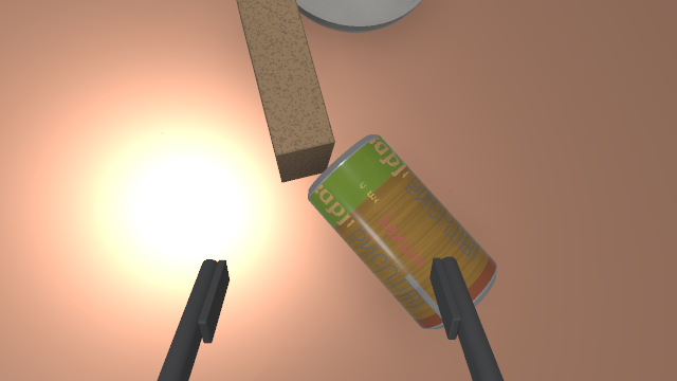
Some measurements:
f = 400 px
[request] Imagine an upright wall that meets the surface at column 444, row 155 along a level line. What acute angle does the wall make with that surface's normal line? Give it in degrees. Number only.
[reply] 0
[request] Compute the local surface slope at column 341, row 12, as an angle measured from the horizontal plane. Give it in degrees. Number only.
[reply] 0
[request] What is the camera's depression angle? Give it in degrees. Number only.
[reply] 78
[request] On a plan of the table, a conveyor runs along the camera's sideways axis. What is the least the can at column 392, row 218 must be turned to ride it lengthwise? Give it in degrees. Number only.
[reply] 48
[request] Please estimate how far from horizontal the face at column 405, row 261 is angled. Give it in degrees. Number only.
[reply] 32
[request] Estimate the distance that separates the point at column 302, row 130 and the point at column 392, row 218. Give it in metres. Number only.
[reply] 0.075
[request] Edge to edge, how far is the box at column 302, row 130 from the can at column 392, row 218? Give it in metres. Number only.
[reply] 0.006
